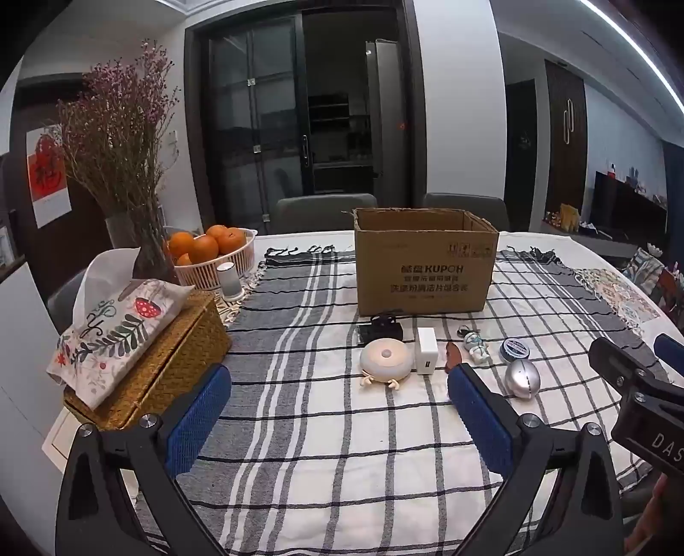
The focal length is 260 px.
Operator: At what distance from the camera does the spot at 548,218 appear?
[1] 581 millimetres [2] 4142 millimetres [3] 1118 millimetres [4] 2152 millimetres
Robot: 4
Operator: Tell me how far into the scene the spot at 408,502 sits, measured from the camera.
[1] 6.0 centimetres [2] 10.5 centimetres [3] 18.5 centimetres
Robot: 3
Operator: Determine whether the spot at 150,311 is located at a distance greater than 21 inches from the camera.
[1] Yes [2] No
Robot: 2
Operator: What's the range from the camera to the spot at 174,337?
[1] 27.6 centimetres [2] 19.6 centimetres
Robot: 1
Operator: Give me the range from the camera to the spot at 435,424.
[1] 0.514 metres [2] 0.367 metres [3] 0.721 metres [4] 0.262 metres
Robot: 4
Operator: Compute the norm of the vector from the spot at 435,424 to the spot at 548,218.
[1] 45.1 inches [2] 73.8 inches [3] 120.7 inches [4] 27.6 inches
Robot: 3
